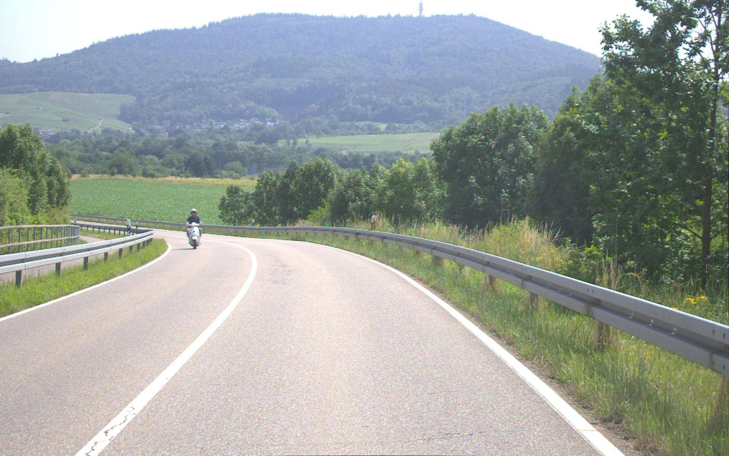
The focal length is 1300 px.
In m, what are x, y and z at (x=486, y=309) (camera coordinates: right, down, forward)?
(1.66, 1.14, 17.32)

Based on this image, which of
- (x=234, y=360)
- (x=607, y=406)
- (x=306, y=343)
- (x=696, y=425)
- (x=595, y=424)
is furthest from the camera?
(x=306, y=343)

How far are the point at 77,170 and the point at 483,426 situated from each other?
240ft

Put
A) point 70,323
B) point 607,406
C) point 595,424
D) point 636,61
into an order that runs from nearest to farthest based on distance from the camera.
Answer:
1. point 595,424
2. point 607,406
3. point 70,323
4. point 636,61

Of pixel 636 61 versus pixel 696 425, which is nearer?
pixel 696 425

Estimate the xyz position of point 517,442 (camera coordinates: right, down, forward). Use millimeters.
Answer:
(974, 1360, 8132)

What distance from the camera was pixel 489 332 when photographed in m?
15.0

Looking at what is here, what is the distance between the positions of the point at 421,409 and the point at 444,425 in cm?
67

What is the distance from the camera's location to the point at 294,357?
1295cm

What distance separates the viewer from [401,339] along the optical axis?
47.5 feet

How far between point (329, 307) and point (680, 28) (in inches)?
261

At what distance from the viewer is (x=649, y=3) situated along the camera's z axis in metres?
20.5

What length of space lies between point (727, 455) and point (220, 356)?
700 cm

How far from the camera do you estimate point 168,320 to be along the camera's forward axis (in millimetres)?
17549

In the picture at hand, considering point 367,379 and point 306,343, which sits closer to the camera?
point 367,379

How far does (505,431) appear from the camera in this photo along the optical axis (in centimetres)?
853

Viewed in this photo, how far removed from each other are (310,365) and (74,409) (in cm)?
320

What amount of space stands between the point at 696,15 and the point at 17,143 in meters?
47.9

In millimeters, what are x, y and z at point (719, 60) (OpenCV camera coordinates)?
(5746, -2588, 20911)

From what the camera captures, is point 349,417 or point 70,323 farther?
point 70,323

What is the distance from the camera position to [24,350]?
13769 mm

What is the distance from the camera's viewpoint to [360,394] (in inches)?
405

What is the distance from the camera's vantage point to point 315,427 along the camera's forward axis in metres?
8.85
